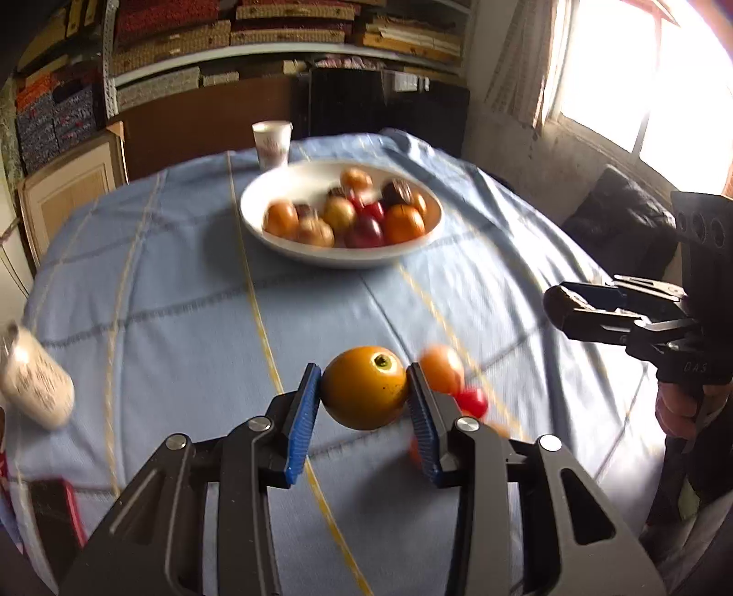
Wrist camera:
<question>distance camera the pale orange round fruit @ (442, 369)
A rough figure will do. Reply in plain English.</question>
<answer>Roughly 195 mm from the viewpoint.</answer>
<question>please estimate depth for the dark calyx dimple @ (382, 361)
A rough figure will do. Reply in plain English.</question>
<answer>Roughly 113 mm from the viewpoint.</answer>
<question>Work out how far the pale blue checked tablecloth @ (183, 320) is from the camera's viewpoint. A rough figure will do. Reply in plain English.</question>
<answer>224 mm or so.</answer>
